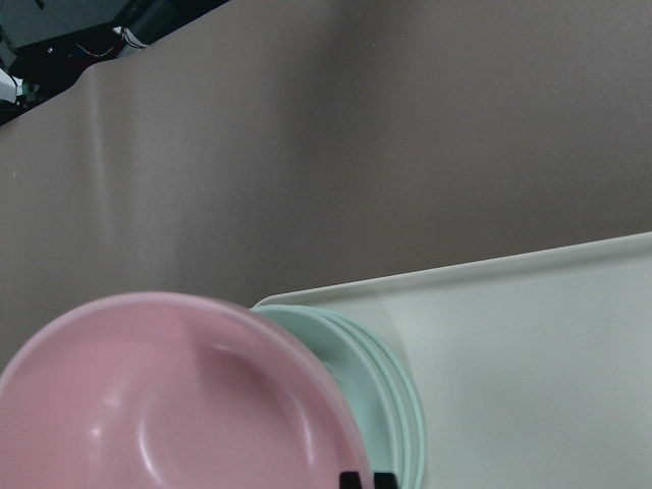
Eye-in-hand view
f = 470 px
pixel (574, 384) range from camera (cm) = 25.5
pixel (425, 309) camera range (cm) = 29.9
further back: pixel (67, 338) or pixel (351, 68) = pixel (351, 68)
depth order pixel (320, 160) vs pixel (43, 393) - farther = pixel (320, 160)
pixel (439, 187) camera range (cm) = 31.0
